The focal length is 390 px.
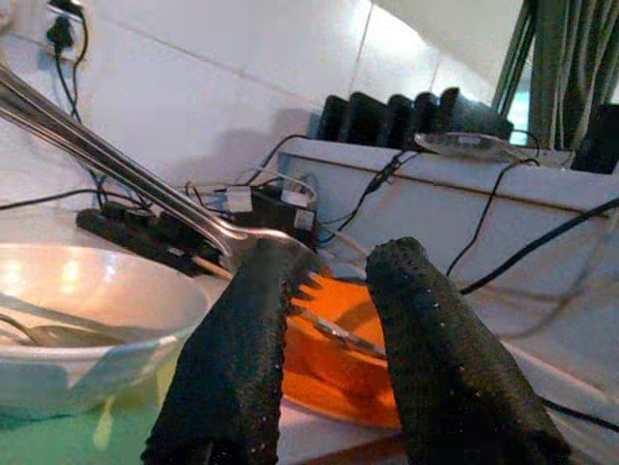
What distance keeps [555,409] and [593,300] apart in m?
0.11

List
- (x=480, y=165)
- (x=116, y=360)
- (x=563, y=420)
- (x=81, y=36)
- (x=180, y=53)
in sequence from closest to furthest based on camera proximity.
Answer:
(x=116, y=360), (x=563, y=420), (x=480, y=165), (x=81, y=36), (x=180, y=53)

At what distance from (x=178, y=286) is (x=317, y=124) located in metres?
0.72

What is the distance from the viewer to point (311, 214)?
718 millimetres

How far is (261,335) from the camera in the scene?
6.5 centimetres

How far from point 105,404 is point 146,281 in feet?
0.32

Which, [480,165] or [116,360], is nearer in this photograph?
[116,360]

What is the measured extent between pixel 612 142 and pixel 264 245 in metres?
0.51

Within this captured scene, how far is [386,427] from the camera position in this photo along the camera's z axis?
29.4 cm

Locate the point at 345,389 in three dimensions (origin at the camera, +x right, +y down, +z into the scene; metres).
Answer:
(0.029, 0.133, 0.319)

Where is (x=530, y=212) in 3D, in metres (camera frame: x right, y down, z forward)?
(0.245, -0.016, 0.432)

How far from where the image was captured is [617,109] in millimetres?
444

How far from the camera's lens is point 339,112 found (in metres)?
0.85

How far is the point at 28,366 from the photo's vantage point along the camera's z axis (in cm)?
16.6

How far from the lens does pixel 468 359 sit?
0.06 meters

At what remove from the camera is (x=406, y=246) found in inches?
3.93

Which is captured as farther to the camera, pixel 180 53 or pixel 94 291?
pixel 180 53

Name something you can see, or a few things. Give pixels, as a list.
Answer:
- metal utensil (117, 169)
